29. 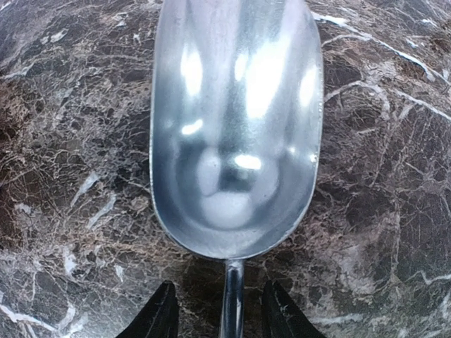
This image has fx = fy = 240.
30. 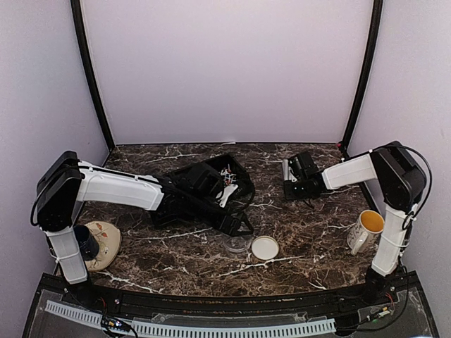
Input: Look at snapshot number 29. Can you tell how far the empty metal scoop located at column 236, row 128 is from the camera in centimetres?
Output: 11.0
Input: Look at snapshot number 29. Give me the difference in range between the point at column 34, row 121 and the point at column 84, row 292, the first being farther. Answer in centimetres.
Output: 2.2
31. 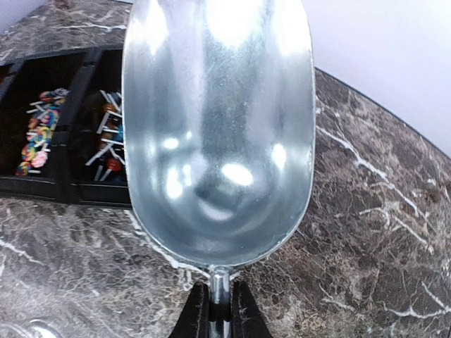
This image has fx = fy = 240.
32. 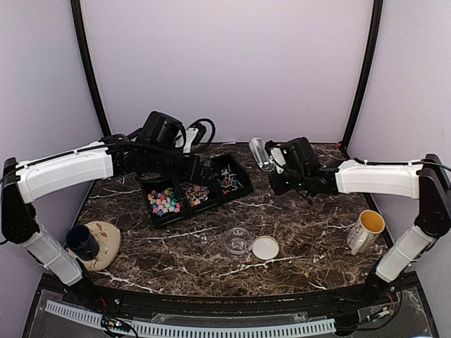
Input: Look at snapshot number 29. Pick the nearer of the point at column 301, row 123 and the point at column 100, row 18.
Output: point at column 301, row 123
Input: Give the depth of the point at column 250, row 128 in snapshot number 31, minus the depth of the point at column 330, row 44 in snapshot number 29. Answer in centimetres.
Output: -4.7
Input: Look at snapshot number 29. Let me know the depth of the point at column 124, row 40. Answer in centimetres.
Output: 13.5
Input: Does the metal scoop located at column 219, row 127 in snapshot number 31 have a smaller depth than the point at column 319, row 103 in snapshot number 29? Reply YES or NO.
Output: YES
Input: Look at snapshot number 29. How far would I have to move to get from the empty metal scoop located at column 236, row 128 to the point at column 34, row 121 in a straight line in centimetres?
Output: 12.9
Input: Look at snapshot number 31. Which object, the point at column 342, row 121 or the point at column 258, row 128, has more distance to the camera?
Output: point at column 342, row 121
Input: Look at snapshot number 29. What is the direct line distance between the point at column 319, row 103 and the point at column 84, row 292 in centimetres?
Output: 16.1
